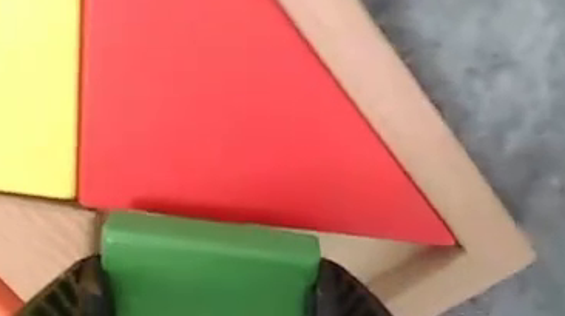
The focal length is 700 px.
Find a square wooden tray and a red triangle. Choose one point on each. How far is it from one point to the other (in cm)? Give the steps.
Square wooden tray: pixel (466, 245), depth ≈ 13.5 cm
Red triangle: pixel (207, 96), depth ≈ 12.3 cm
Difference across the image ≈ 5.7 cm
Depth difference = 13.5 - 12.3 = 1.2 cm
Straight-line distance = √(difference across the image² + depth difference²) = √(5.7² + 1.2²) = 5.8 cm
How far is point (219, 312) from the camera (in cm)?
12.0
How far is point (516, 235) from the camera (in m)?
0.134
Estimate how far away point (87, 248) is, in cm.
14.2
